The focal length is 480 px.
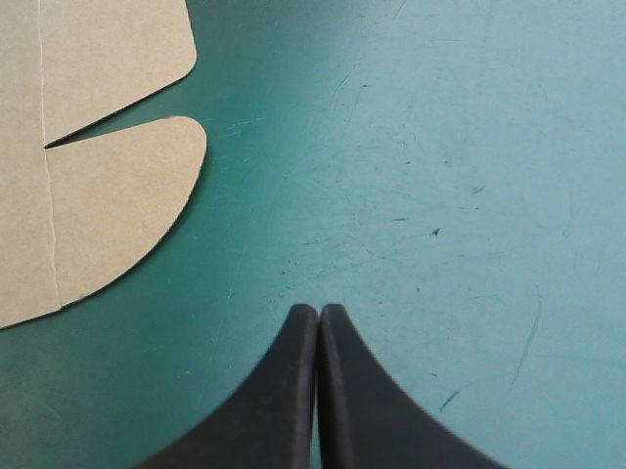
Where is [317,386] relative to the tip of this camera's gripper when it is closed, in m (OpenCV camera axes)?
(0.000, 0.005, -0.021)

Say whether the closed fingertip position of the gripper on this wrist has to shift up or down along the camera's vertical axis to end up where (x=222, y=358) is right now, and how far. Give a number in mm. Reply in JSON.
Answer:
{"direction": "down", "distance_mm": 37}

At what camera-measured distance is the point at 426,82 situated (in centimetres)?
28.7

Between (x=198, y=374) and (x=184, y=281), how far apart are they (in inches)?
1.84

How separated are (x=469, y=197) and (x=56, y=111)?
0.819 ft

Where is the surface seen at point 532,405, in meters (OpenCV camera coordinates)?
(0.096, 0.084, 0.211)

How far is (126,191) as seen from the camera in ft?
0.89

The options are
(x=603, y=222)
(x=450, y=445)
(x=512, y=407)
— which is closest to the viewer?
(x=450, y=445)

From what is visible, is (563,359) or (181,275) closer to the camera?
(563,359)

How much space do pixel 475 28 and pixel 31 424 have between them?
32.2cm

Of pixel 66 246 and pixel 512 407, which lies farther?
pixel 66 246

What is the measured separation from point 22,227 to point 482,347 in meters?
0.25

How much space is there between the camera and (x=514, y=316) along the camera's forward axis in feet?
0.74

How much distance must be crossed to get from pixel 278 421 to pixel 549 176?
23.1 centimetres

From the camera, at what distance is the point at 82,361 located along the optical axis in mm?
235

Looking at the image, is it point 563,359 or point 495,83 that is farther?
point 495,83

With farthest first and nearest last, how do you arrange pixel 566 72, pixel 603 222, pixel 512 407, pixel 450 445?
1. pixel 566 72
2. pixel 603 222
3. pixel 512 407
4. pixel 450 445

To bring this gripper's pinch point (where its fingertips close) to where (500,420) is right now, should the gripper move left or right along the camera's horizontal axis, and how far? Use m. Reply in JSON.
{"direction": "right", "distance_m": 0.080}

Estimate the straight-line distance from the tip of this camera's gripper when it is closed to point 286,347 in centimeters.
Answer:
2.9

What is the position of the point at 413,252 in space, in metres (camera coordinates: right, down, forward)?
(0.051, 0.021, 0.244)

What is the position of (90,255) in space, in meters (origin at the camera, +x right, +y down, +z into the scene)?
(-0.117, 0.023, 0.257)

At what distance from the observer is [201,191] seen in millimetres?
269

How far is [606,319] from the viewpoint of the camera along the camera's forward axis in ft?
0.73

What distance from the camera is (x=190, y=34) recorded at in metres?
0.32

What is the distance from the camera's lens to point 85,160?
28.3cm

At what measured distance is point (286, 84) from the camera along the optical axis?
295 millimetres

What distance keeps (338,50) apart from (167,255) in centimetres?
16.2
